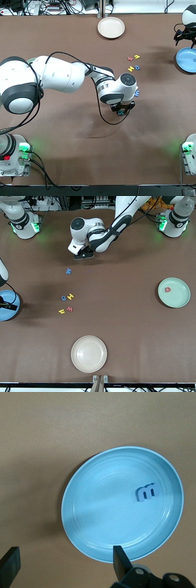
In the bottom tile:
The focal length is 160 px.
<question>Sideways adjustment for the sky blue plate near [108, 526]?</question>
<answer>right 6.7 centimetres</answer>
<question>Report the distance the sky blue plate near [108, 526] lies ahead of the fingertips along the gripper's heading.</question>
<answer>11.1 centimetres</answer>
